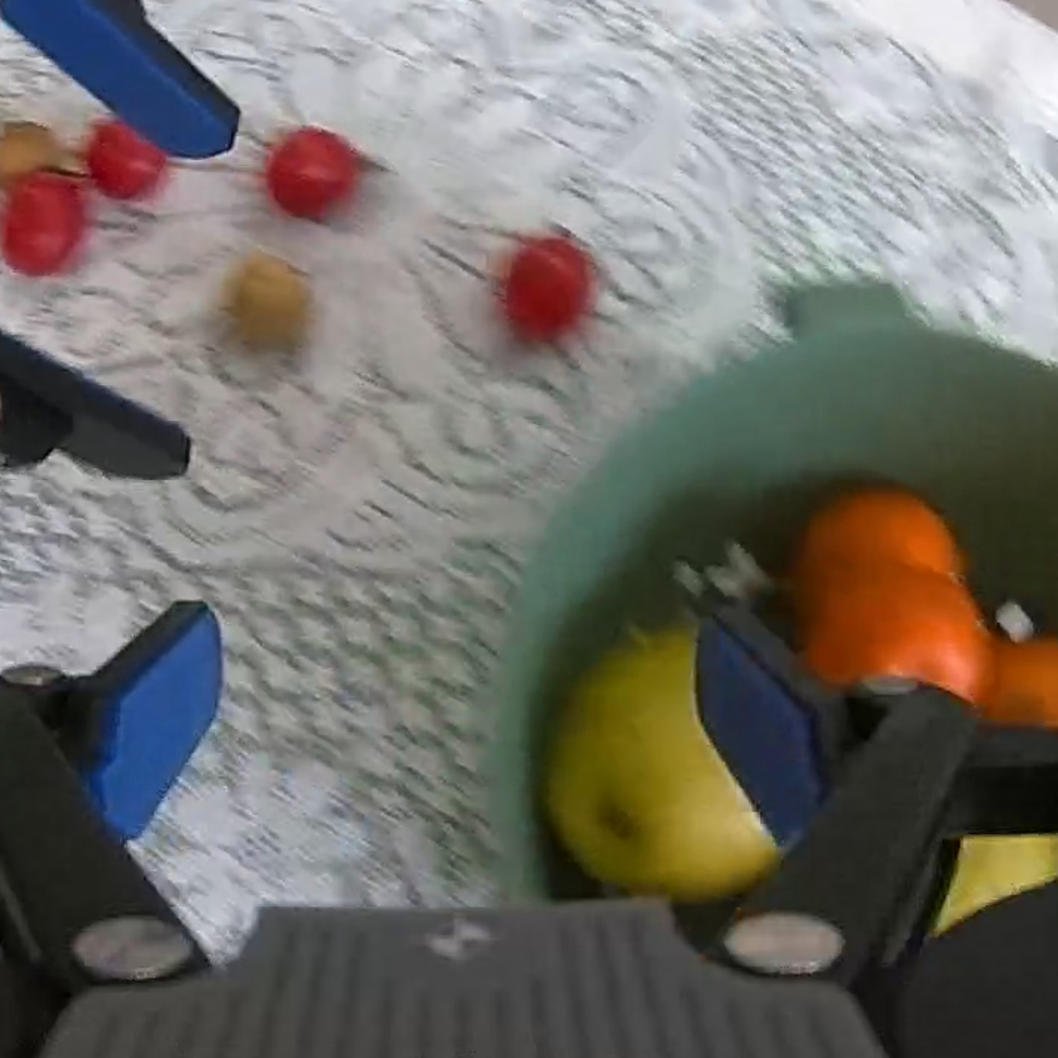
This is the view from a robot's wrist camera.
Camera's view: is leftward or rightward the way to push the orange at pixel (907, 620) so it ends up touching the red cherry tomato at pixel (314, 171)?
leftward
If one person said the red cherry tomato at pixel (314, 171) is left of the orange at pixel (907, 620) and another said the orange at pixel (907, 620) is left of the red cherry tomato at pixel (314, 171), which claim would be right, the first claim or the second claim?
the first claim
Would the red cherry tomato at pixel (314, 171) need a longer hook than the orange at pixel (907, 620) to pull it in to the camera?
yes
